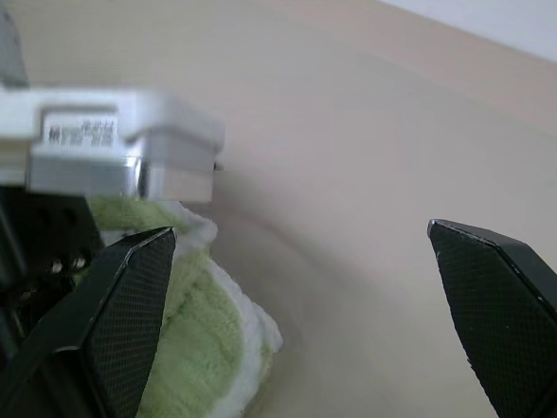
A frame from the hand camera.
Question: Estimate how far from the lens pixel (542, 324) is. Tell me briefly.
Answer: Maybe 63 millimetres.

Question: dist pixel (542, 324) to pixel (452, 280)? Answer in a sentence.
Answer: They're about 28 millimetres apart.

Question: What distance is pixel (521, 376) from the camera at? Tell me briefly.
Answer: 67 millimetres or so.

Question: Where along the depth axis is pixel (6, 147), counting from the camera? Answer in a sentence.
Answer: I'd say 99 millimetres.

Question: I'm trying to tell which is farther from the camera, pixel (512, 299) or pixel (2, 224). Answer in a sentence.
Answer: Pixel (2, 224) is the more distant one.

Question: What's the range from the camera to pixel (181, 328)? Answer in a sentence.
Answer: I'd say 174 millimetres.

